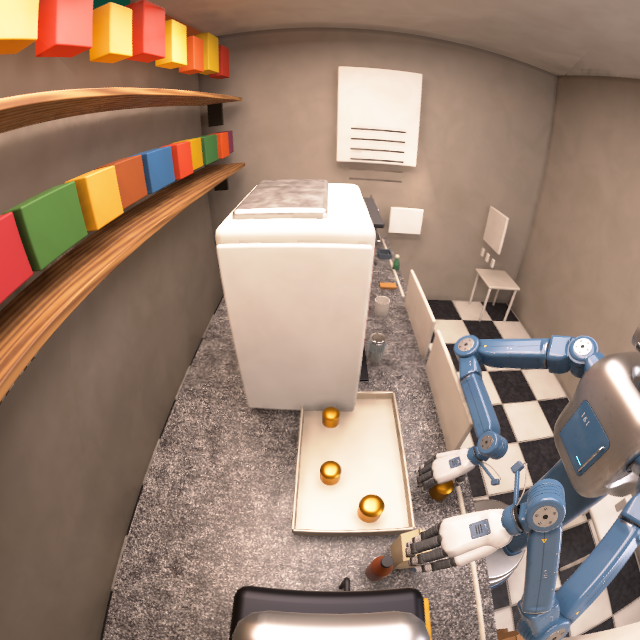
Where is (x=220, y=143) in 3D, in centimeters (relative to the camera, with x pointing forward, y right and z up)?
(223.6, -81.0, 143.7)

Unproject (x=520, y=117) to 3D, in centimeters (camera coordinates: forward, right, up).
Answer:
(240.5, 210.7, 212.8)

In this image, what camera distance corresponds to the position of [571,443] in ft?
2.386

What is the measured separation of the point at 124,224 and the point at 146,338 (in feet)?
3.216

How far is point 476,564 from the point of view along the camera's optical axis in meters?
0.769

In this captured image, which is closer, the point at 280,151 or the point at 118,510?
the point at 118,510

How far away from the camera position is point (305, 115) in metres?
2.612

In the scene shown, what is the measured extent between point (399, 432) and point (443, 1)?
253.7cm

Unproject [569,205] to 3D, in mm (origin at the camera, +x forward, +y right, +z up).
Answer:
(2390, 2531, 1161)

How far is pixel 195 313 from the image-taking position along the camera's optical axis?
299.8 cm

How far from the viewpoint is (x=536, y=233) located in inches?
119.91

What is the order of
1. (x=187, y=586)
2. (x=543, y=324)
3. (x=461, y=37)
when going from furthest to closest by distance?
1. (x=543, y=324)
2. (x=461, y=37)
3. (x=187, y=586)

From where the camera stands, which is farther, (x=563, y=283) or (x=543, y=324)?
(x=543, y=324)

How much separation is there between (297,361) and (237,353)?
222mm

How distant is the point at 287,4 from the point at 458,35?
4.939 ft

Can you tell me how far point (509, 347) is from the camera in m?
1.025

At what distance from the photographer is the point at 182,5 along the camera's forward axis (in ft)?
4.005

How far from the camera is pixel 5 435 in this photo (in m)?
0.783

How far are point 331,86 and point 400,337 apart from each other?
2.407 meters

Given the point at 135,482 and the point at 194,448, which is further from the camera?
the point at 135,482

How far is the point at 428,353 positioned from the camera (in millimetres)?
1651

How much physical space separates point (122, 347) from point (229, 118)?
7.708 feet

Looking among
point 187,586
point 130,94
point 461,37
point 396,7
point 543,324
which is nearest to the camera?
point 187,586
